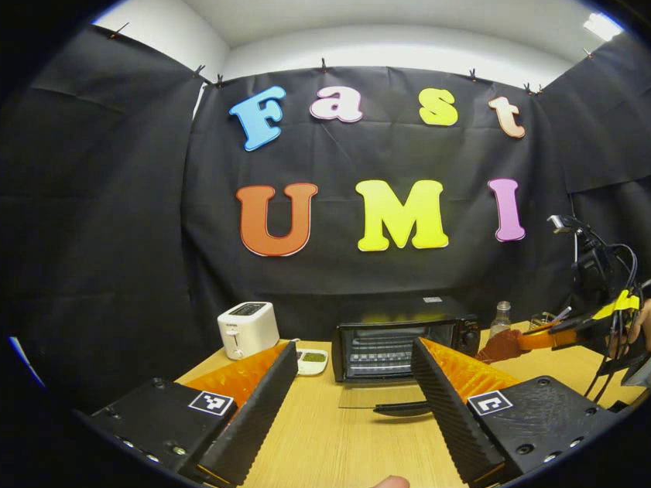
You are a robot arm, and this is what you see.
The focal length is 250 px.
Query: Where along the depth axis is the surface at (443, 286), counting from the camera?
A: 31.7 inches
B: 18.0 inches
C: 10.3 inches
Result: A
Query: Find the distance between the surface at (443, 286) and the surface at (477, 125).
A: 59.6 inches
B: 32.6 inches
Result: B
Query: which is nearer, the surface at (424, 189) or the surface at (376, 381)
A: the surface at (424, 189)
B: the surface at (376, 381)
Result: B
